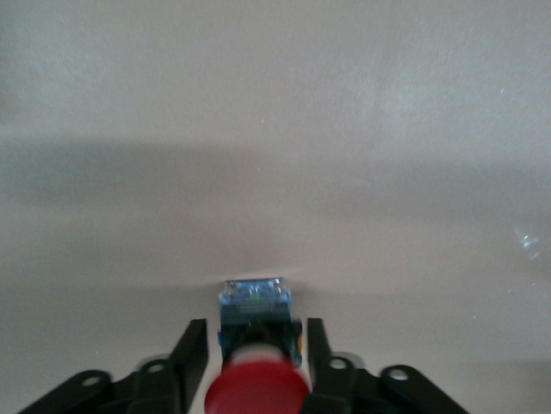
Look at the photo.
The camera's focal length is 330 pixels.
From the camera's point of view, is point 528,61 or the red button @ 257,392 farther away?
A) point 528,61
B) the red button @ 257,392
A
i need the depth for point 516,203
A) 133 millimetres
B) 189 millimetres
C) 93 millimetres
B
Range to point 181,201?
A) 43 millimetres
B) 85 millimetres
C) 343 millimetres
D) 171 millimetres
D
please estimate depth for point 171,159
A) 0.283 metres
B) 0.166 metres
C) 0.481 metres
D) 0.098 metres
B
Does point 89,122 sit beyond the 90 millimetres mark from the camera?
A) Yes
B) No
A
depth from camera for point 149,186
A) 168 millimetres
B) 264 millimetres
A
